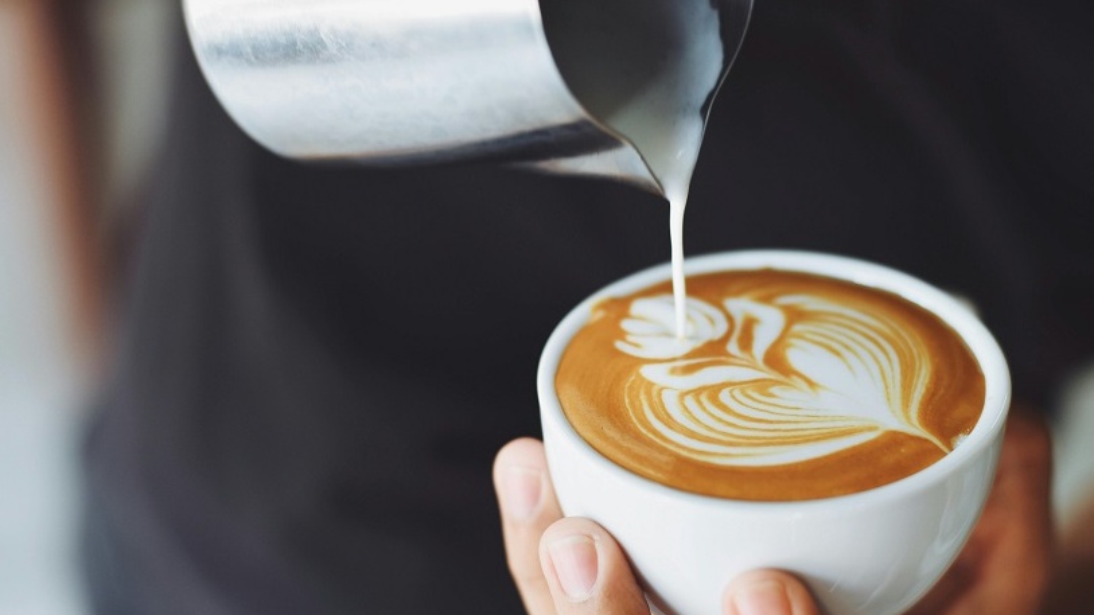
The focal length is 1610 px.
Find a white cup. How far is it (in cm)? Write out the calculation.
Location: (801, 533)
Edge pixels: (559, 501), (991, 481)
Size in pixels = sqrt((991 - 559)^2 + (501 - 481)^2) = 432 px
True size: about 9.1 cm
Distance from the camera = focal length * true size / size in pixels = 1610 * 9.1 / 432 = 33.9 cm
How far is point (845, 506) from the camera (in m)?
0.327
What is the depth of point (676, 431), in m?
0.360
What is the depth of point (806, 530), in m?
0.328
